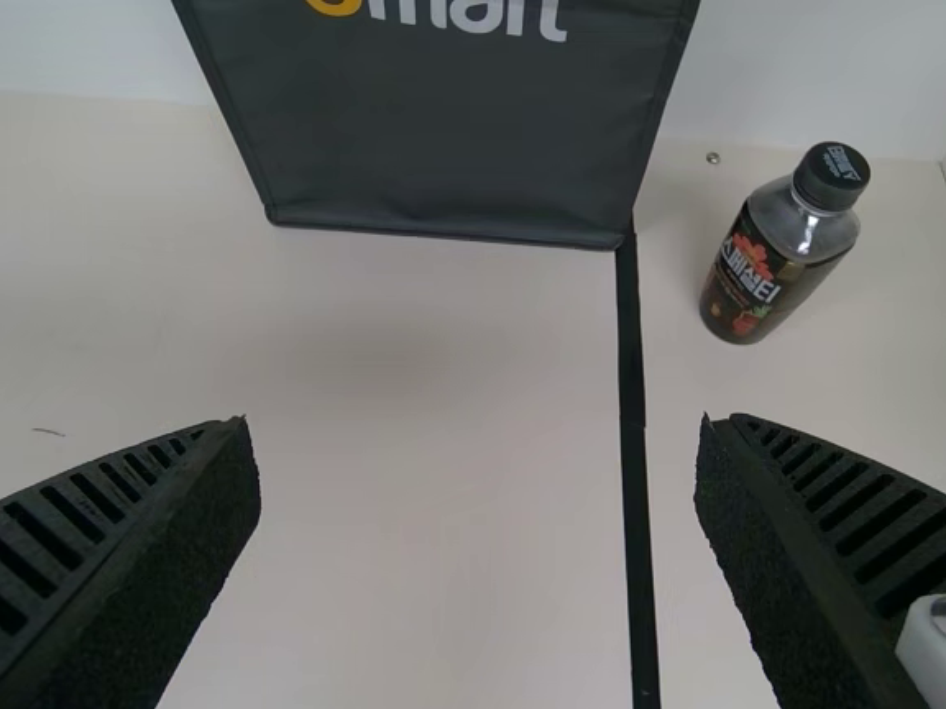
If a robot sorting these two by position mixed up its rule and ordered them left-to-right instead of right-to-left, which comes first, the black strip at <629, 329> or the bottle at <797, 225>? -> the black strip
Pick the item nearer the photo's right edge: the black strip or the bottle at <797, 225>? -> the bottle
